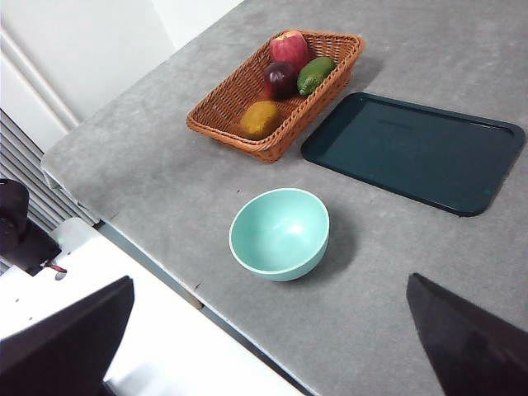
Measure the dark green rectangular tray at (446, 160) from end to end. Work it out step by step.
Physical size ≈ 26.6 cm
Edges: (330, 115), (504, 176)
Size in pixels = √((504 − 330)² + (176 − 115)²) = 184 px
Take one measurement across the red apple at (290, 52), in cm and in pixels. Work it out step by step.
Physical size ≈ 6.3 cm
Edges: (274, 61), (306, 44)
Size in pixels = √((306 − 274)² + (61 − 44)²) = 36 px
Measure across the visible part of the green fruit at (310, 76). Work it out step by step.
Physical size ≈ 7.3 cm
Edges: (298, 89), (329, 58)
Size in pixels = √((329 − 298)² + (89 − 58)²) = 44 px
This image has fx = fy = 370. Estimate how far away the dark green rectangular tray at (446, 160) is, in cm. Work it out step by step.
Distance = focal length × physical size / size in pixels = 370 × 26.6 / 184 = 53.5 cm
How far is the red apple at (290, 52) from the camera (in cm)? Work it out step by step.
Distance = focal length × physical size / size in pixels = 370 × 6.3 / 36 = 64.8 cm
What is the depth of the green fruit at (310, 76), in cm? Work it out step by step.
Distance = focal length × physical size / size in pixels = 370 × 7.3 / 44 = 61.4 cm
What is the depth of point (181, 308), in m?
0.47
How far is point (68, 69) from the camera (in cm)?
135.3
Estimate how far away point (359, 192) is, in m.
0.50
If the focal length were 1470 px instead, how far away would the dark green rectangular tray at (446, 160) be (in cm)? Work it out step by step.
Distance = focal length × physical size / size in pixels = 1470 × 26.6 / 184 = 212.5 cm
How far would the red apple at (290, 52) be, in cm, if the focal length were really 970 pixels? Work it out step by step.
Distance = focal length × physical size / size in pixels = 970 × 6.3 / 36 = 169.8 cm
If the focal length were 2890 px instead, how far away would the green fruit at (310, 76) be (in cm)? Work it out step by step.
Distance = focal length × physical size / size in pixels = 2890 × 7.3 / 44 = 479.5 cm
